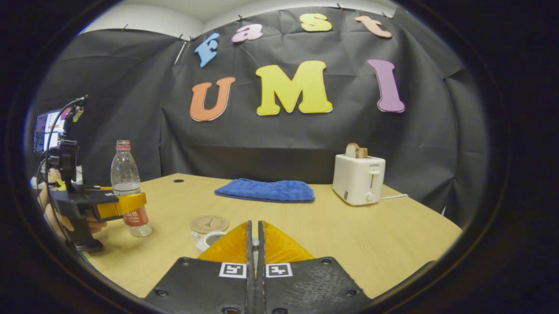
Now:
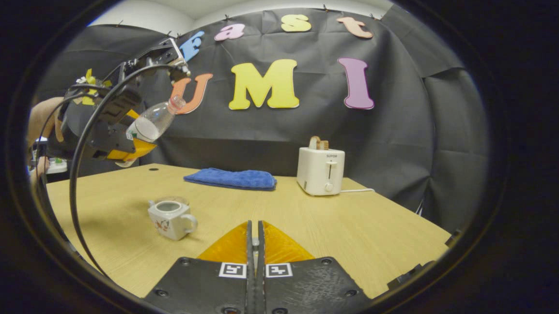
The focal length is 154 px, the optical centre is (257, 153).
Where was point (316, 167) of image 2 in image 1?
[358, 177]
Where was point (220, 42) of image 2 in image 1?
[238, 43]
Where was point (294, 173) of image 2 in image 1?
[329, 181]
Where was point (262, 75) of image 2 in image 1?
[290, 77]
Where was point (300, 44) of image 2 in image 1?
[324, 45]
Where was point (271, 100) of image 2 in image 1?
[303, 104]
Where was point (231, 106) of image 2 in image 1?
[259, 111]
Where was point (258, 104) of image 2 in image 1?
[289, 109]
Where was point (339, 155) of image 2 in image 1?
[381, 164]
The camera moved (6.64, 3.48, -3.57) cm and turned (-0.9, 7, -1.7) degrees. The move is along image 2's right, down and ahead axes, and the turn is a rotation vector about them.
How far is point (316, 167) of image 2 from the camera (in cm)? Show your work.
In image 1: (358, 177)
Lens distortion: too large to triangulate
Estimated depth ≈ 44.8 cm
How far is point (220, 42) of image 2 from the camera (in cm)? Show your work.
In image 1: (238, 43)
Lens distortion: too large to triangulate
Estimated depth ≈ 80.2 cm
